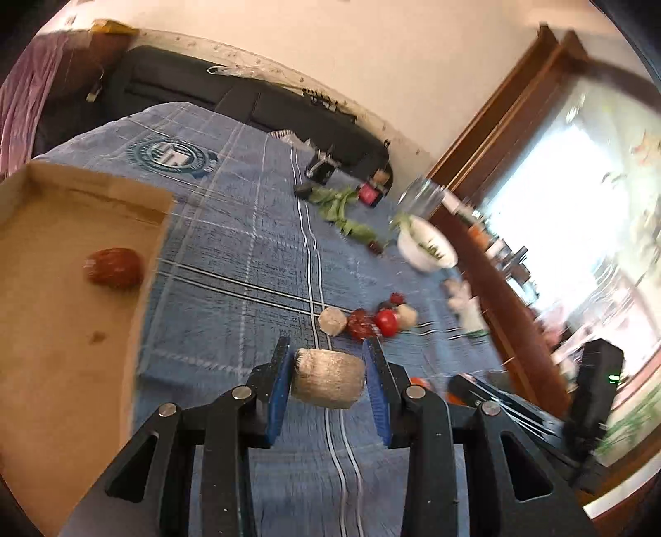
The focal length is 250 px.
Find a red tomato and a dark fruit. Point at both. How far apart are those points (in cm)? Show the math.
Red tomato: pixel (384, 319), depth ≈ 28.2 cm
Dark fruit: pixel (398, 299), depth ≈ 34.3 cm
Gap in the image plane ≈ 3.7 cm
Depth gap = 34.3 - 28.2 = 6.1 cm
Distance = √(gap in the image plane² + depth gap²) = √(3.7² + 6.1²) = 7.1 cm
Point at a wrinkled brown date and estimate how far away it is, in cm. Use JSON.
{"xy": [113, 267], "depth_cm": 12.9}
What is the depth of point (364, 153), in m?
1.28
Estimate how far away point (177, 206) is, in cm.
24.2
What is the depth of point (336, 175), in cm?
62.5
